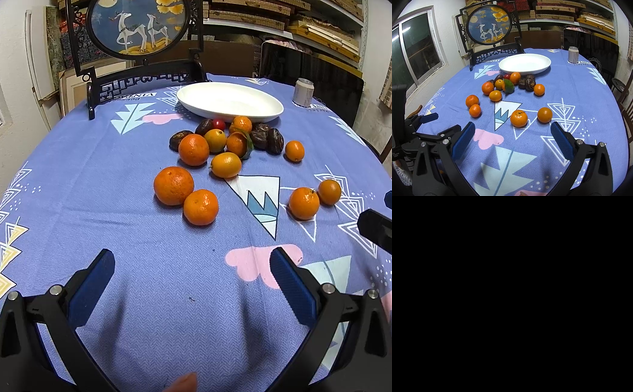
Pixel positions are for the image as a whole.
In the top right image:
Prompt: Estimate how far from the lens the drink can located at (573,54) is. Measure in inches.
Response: 15.6

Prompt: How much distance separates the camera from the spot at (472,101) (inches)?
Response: 10.3

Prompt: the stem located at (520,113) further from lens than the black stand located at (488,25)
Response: No

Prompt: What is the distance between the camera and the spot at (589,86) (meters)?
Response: 0.264

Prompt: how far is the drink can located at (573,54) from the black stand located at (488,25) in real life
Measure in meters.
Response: 0.550

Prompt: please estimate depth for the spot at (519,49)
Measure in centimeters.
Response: 61.3

